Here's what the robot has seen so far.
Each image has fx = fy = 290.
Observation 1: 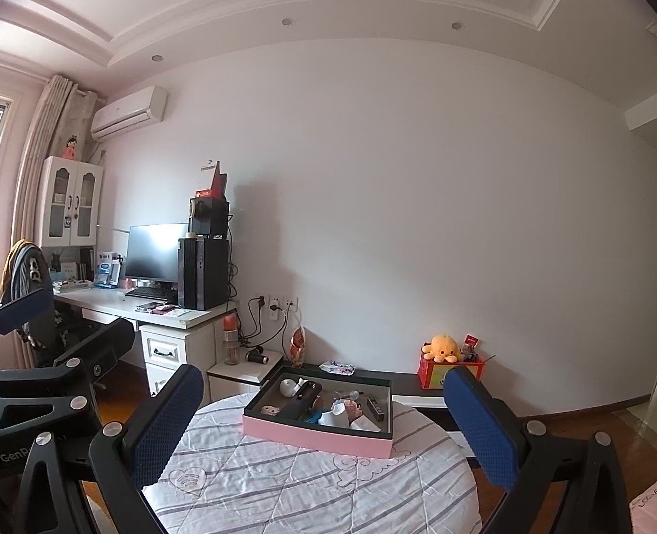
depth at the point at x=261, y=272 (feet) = 5
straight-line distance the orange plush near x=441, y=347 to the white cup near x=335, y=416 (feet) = 3
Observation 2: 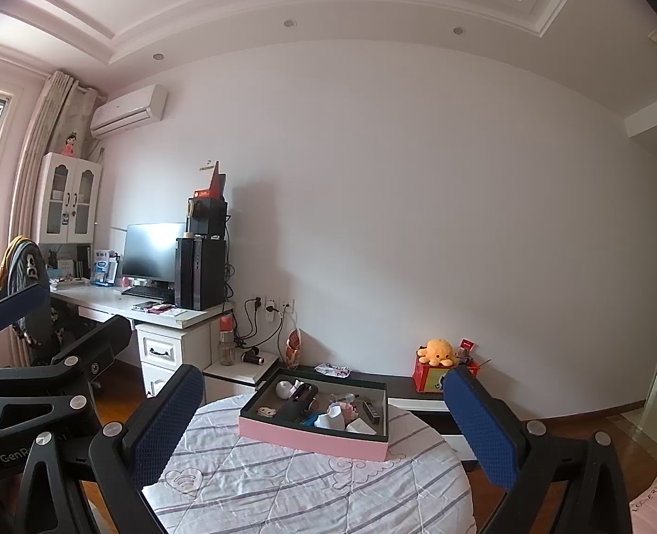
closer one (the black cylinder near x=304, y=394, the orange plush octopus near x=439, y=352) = black cylinder
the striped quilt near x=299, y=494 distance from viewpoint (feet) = 1
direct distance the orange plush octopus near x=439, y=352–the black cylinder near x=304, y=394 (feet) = 3
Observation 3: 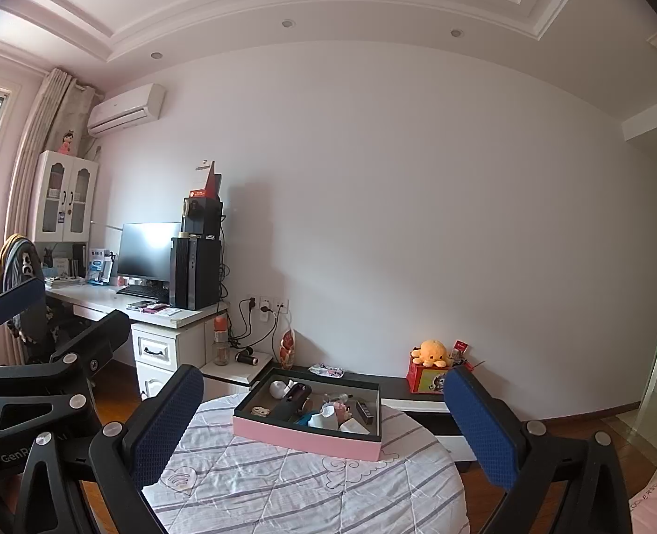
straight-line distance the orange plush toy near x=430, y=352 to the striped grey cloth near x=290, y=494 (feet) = 4
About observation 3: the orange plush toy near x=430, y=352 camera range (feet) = 4
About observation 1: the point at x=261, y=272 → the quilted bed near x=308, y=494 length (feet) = 5
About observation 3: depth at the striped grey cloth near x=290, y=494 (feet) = 1
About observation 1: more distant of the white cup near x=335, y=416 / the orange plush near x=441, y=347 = orange plush
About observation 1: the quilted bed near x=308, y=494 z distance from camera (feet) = 1
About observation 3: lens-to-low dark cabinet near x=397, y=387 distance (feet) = 5
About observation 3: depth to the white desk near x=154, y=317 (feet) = 4
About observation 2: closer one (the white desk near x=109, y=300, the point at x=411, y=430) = point at x=411, y=430
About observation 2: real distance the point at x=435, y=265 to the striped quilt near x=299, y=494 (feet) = 5
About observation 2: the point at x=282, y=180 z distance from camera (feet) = 5
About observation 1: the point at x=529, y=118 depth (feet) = 5
